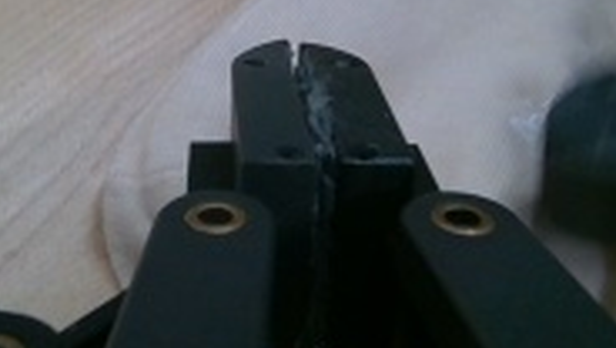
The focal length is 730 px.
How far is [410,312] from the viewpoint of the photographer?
0.077 meters

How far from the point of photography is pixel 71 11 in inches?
5.21

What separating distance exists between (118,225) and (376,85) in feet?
0.161

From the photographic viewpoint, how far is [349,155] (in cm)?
8.2

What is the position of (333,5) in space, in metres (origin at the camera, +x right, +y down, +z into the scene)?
(0.005, -0.037, 0.158)

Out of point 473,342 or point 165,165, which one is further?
point 165,165

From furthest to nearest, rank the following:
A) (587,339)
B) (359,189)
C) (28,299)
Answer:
(28,299), (359,189), (587,339)

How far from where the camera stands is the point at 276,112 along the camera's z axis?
0.090 metres

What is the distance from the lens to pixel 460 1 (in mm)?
170

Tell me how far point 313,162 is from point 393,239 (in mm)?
12

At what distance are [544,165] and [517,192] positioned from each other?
0.036m

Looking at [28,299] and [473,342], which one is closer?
[473,342]

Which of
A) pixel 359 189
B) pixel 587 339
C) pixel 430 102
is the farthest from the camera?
pixel 430 102

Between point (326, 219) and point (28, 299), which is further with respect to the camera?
point (28, 299)

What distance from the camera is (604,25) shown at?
0.185 m

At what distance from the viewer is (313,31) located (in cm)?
15.0

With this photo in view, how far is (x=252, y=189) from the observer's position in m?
0.080

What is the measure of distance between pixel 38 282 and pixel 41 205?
0.042 ft

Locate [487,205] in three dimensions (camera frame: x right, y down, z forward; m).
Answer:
(0.018, 0.003, 0.078)

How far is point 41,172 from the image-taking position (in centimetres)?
11.8

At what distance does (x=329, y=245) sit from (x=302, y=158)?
0.011 m

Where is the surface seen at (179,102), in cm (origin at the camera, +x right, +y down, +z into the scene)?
(-2.4, -1.3, 13.2)
